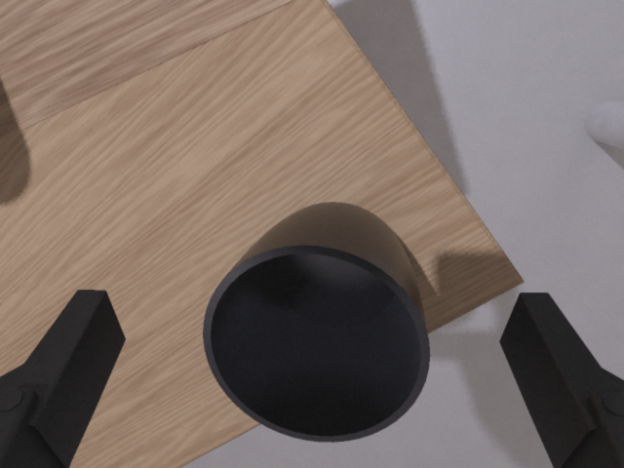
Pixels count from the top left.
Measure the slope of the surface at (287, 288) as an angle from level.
roughly 0°
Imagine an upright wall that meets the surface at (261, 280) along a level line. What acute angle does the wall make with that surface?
roughly 8°
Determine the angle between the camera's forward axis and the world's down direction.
roughly 22°
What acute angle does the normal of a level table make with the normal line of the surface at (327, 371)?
roughly 86°
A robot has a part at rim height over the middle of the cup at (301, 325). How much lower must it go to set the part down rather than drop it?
roughly 71 millimeters
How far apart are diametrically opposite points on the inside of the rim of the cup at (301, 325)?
roughly 77 millimeters
